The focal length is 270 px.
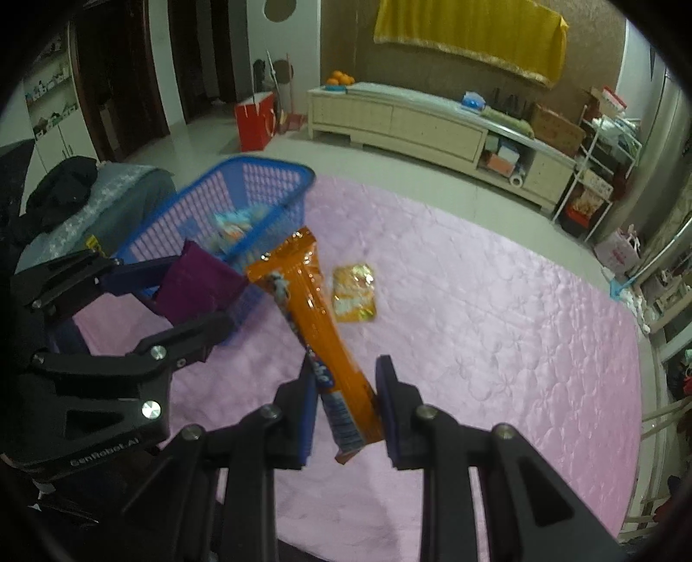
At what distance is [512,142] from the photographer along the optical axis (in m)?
1.13

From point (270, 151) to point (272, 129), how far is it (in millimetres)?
248

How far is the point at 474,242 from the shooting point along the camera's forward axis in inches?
17.17

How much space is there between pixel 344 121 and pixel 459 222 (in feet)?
4.50

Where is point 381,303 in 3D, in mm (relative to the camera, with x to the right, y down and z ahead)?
(46, 13, 356)

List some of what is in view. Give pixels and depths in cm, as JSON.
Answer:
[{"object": "long orange packet", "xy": [311, 302], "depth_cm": 10.3}, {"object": "small gold pouch", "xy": [354, 294], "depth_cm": 35.2}]

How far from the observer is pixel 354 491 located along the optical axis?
0.717ft

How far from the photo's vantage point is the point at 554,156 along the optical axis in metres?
0.99

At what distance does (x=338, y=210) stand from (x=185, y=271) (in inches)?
14.58

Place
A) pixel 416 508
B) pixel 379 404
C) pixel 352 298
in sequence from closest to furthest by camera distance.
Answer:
pixel 379 404 < pixel 416 508 < pixel 352 298

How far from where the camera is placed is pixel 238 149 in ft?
5.14

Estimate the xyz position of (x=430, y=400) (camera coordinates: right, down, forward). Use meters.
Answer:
(0.097, 0.124, 0.279)

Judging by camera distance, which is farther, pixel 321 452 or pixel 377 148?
pixel 377 148

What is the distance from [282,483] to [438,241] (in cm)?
42.3

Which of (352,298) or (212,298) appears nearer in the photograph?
(212,298)

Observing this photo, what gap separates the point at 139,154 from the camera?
1.77m

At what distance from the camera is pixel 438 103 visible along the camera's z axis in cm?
114.9

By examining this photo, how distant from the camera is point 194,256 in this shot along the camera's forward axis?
13.5cm
